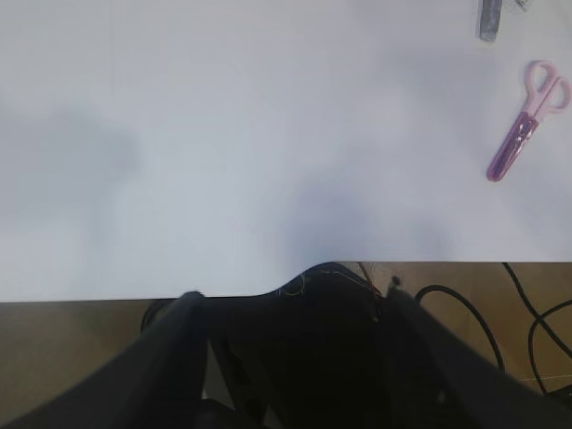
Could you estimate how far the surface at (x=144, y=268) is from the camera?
Its depth is about 31.6 cm.
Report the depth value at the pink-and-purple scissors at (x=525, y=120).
I'd say 40.6 cm.
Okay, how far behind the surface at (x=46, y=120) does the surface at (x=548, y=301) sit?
Depth difference is 118.0 cm.
